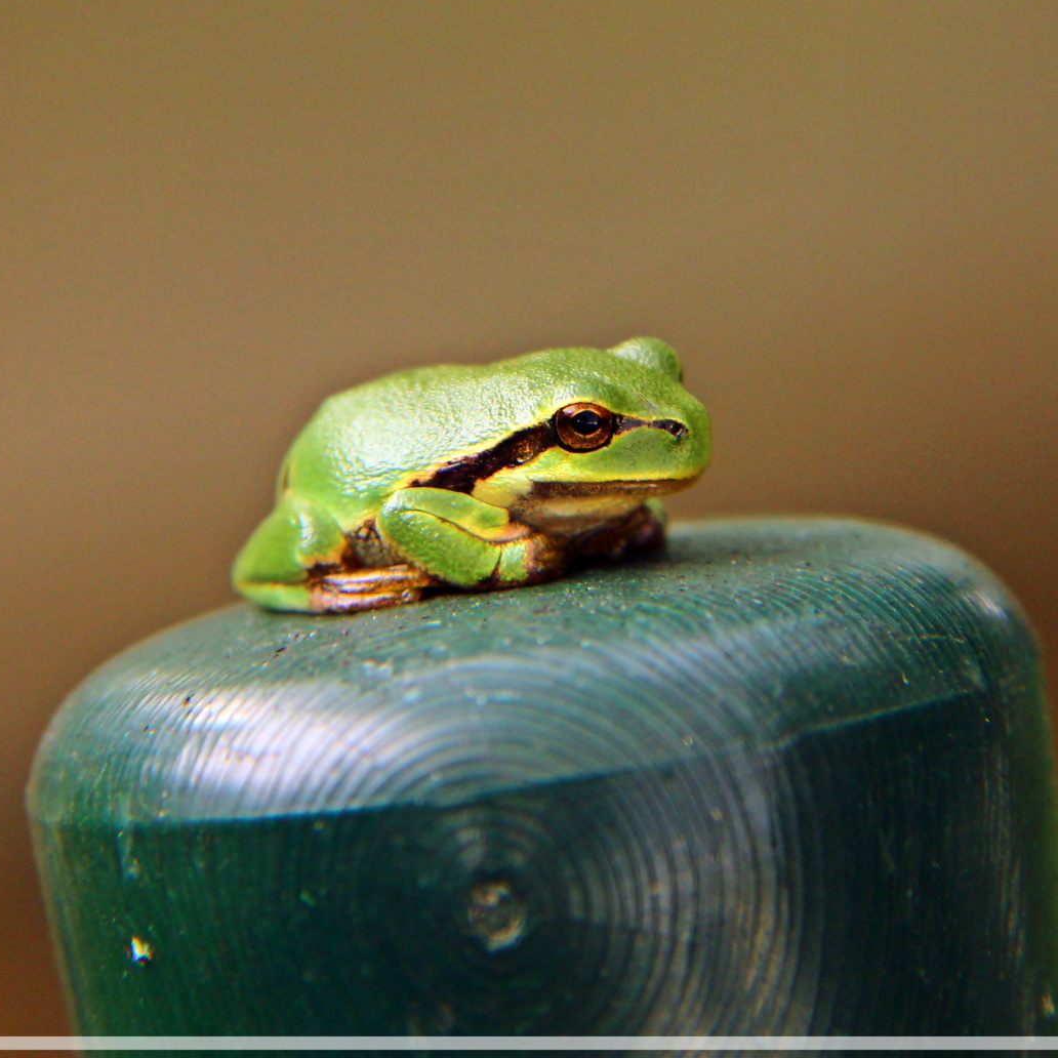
In the real scene, the spot at pixel <819, 775> and the rounded post top seen at <535, 678> are separated by 1.8cm, point to point.
The camera is separated from the rounded post top by 11.0cm.
In camera coordinates, the frog seen at <477, 479> has a depth of 13.6cm.
The spot at pixel <366, 491> is at a depth of 13.8cm.
Along the camera's viewing axis, the spot at pixel <497, 829> is 10.6cm out.
From the lens, the spot at pixel <577, 505> is about 13.5cm away.
